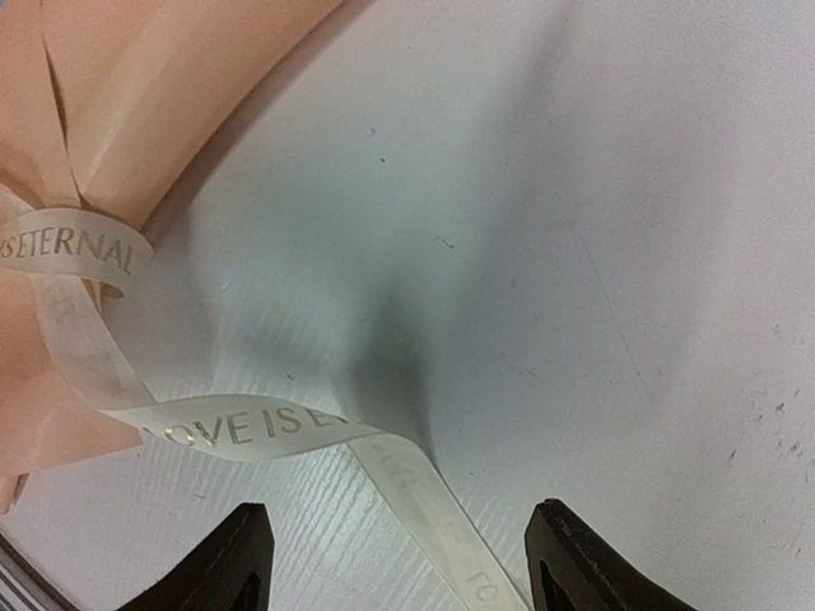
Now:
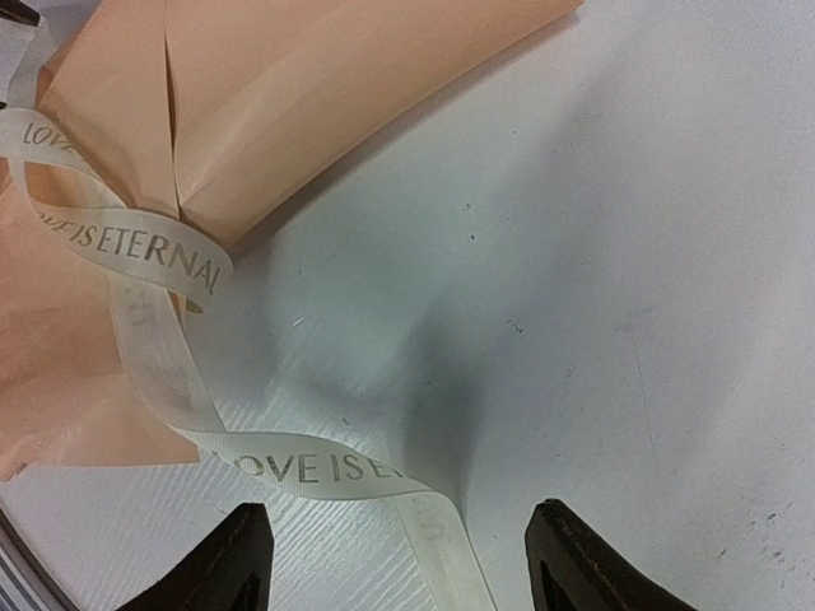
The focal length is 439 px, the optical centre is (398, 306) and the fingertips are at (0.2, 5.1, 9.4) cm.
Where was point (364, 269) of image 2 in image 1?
[280, 217]
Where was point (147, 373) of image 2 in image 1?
[75, 364]
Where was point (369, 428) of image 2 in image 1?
[314, 378]
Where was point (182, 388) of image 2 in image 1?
[110, 371]
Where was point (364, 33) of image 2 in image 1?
out of view
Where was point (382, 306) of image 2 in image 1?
[305, 250]
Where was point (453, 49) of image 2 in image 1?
out of view
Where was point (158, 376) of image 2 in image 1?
[86, 364]
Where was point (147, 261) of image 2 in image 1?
[57, 255]
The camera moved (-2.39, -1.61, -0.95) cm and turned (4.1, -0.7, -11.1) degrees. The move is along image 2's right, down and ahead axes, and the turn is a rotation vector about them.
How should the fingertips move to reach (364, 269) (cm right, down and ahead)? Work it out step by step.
In image 1: (280, 217)
Lens distortion: small
Without the rotation = (280, 217) rotated by (-4.1, 0.7, 11.1) degrees = (303, 229)
Parallax in x = 303 − 364 = -61 px
Pixels from centre = 303 − 398 = -95 px
Depth = (focal length × move right − pixels from centre × move ahead) / parallax = (439 × (-2.39) − (-95) × (-0.95)) / (-61) = (-1049.21 − 90.25) / (-61) = -1139.46 / (-61) = 18.7 cm
Right of the camera = (x − centre x) × depth / focal length = (364 − 398) × 18.7 / 439 = -1.4 cm
Down from the camera = (y − centre y) × depth / focal length = (269 − 306) × 18.7 / 439 = -1.6 cm
Offset = (right, down, depth) − fingertips = (-1.4, -1.6, 18.7) − (0.2, 5.1, 9.4) = (-1.6, -6.7, 9.3) cm
If I closed now, would that point be between the fingertips? no
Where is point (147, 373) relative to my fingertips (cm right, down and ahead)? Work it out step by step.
In image 1: (75, 364)
Lens distortion: too large to triangulate
Estimated depth ≈ 12.6 cm
Right of the camera ≈ -8.2 cm
Down from the camera ≈ 2.2 cm
Offset = (right, down, depth) − fingertips = (-8.2, 2.2, 12.6) − (0.2, 5.1, 9.4) = (-8.4, -2.9, 3.2) cm
If I closed now, would that point be between the fingertips? no
